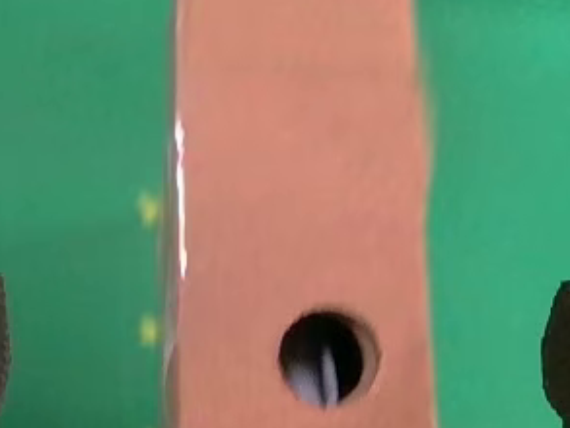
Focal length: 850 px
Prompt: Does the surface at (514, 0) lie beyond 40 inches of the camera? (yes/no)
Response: no

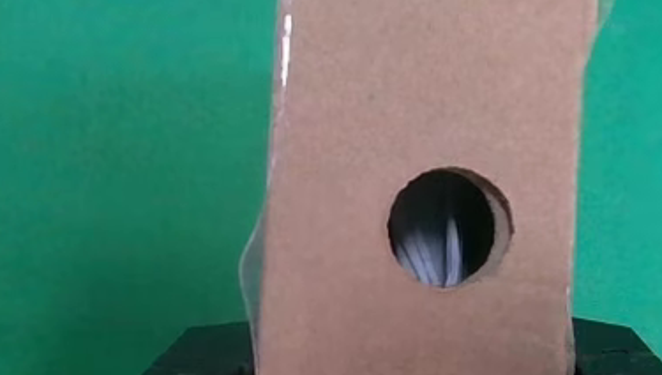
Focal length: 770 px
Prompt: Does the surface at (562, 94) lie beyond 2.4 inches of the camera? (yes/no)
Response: yes

